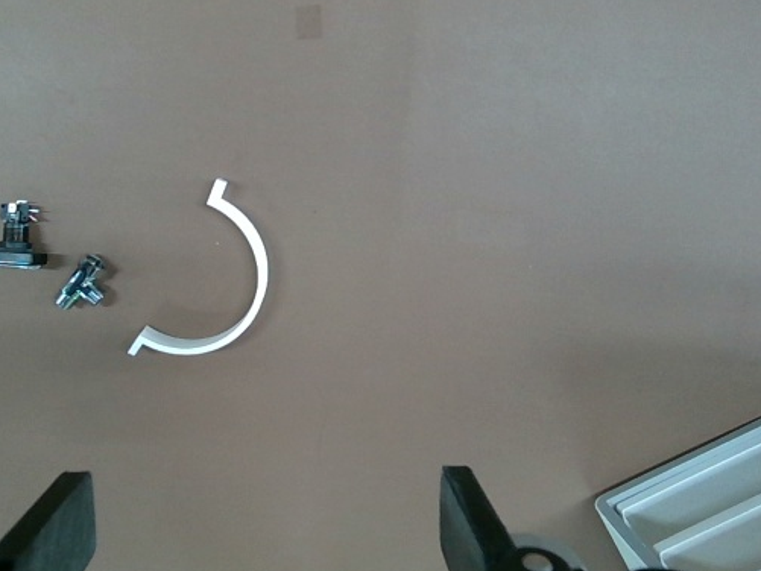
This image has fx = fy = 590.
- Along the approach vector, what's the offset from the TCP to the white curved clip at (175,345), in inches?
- That'd be 16.7 in.
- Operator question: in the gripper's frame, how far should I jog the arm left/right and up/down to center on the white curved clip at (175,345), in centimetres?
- Go 12.3 cm to the left and 6.1 cm down.
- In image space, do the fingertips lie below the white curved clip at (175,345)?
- Yes.
